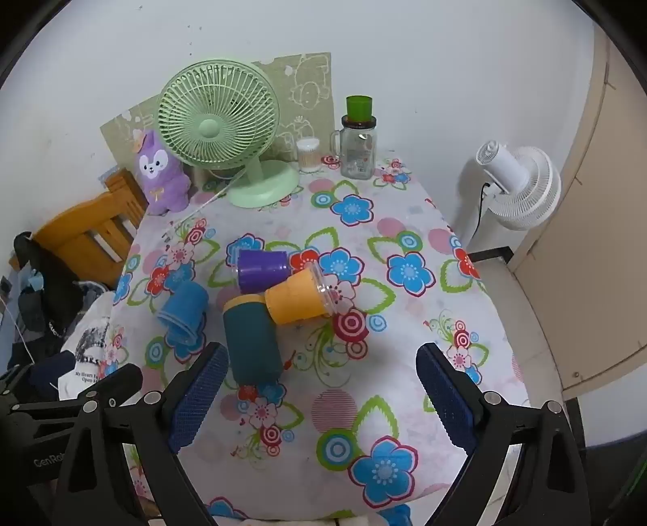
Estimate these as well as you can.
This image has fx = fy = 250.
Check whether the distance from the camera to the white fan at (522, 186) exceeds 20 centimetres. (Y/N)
Y
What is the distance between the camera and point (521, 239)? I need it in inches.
Maybe 42.1 inches.
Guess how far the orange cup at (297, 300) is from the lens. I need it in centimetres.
It's roughly 31.0 centimetres from the lens.
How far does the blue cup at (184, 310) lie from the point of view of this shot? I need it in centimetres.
Estimated at 31.5 centimetres.
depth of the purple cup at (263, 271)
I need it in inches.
Somewhere near 13.5 inches.
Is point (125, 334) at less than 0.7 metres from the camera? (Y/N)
Y
